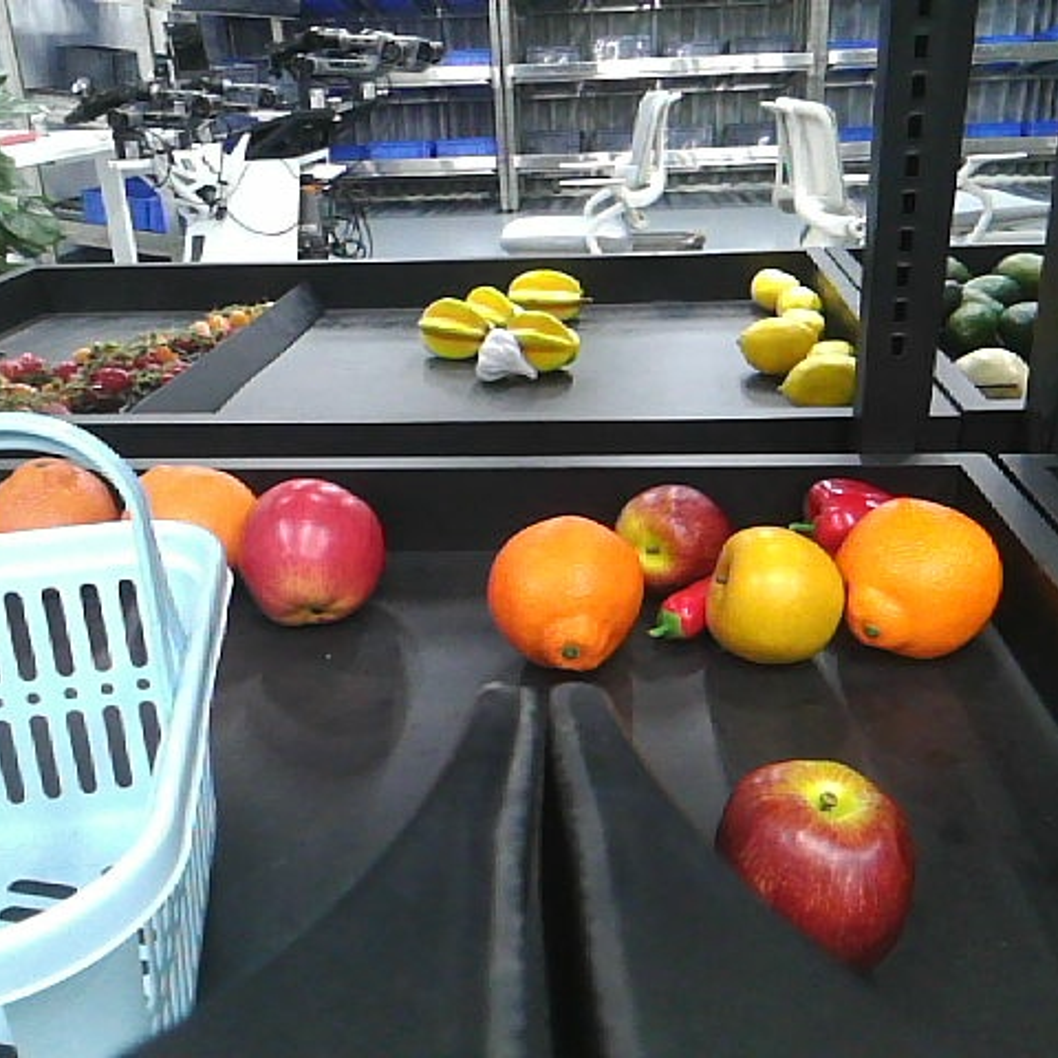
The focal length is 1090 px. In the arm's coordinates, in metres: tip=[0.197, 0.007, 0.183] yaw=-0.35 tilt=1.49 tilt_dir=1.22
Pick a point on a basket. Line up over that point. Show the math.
Basket: at (14, 937)
Going straight down, the gripper lands: below the image
Gap right in the image ≈ -0.137 m
Gap up in the image ≈ 0.104 m
Image right, in the arm's axes = (cos(yaw), sin(yaw)) = (cos(-0.35), sin(-0.35)) = (0.939, -0.343)
Image up, in the arm's axes = (-sin(yaw), cos(yaw)) = (0.343, 0.939)
Move = gap right × image right + gap up × image up = -0.137 × (0.939, -0.343) + 0.104 × (0.343, 0.939) = (-0.093, 0.145) m
Goal = tip + move = (0.197, 0.007) + (-0.093, 0.145) = (0.104, 0.152) m
Distance to move = √((-0.093)² + 0.145²) = 0.172 m
Lined up before the move (within 0.02 m)? 0.172 ≥ 0.02, so no
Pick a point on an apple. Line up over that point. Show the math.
Apple: at (821, 854)
Going straight down, the gripper lands: below the image
Gap right in the image ≈ 0.097 m
Gap up in the image ≈ 0.218 m
Image right, in the arm's axes = (cos(yaw), sin(yaw)) = (cos(-0.35), sin(-0.35)) = (0.939, -0.343)
Image up, in the arm's axes = (-sin(yaw), cos(yaw)) = (0.343, 0.939)
Move = gap right × image right + gap up × image up = 0.097 × (0.939, -0.343) + 0.218 × (0.343, 0.939) = (0.166, 0.171) m
Goal = tip + move = (0.197, 0.007) + (0.166, 0.171) = (0.363, 0.178) m
Distance to move = √(0.166² + 0.171²) = 0.238 m
Lined up before the move (within 0.02 m)? 0.238 ≥ 0.02, so no
